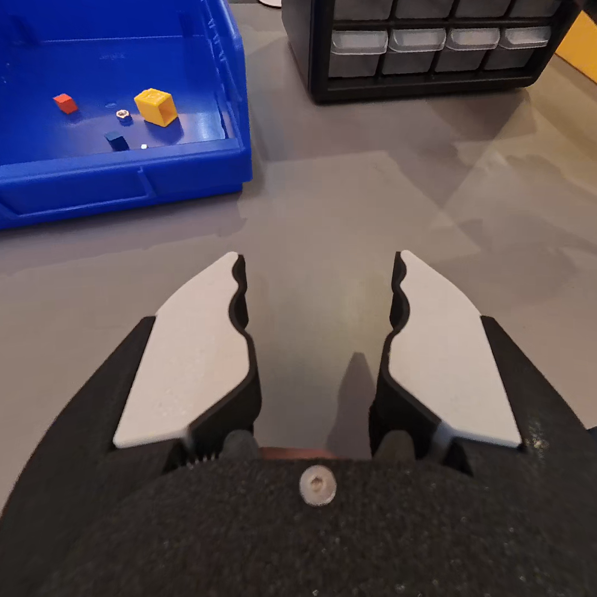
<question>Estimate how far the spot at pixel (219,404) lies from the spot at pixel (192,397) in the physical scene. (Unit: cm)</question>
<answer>Roughly 0.7 cm</answer>
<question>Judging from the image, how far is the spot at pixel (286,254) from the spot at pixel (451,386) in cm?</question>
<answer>Roughly 15.6 cm</answer>
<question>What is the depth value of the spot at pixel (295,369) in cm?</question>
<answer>Roughly 17.5 cm</answer>
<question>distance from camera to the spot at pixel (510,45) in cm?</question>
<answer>Roughly 26.4 cm</answer>
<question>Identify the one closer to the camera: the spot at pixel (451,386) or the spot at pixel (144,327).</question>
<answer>The spot at pixel (451,386)</answer>
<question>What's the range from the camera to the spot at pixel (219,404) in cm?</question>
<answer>Roughly 6.9 cm</answer>
